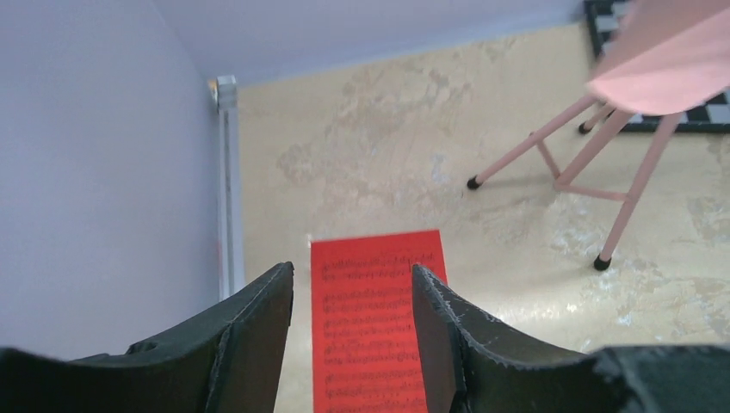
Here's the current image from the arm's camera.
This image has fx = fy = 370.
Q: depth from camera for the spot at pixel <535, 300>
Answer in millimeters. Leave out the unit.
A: 544
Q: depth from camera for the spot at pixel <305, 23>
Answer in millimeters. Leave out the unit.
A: 682
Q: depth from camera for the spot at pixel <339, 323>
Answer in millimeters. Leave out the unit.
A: 553
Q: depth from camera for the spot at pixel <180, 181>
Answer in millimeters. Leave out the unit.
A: 573
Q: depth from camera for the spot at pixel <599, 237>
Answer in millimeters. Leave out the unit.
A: 572
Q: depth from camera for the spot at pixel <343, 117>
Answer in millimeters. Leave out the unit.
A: 695
